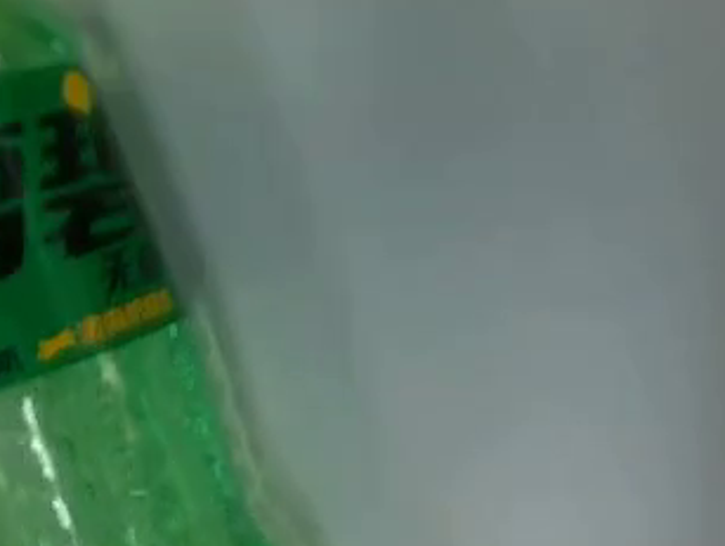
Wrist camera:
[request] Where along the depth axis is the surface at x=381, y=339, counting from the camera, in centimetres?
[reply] Estimated at 34.0 cm.
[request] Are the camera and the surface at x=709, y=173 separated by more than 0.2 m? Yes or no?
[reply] yes
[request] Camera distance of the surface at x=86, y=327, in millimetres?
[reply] It's roughly 301 mm from the lens.
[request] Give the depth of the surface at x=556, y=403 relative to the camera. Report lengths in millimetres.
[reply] The camera is 334 mm from the surface at x=556, y=403.
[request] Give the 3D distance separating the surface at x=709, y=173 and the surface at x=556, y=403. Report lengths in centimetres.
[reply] Approximately 6.3 cm.
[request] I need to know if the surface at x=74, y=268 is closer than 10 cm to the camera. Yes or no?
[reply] no
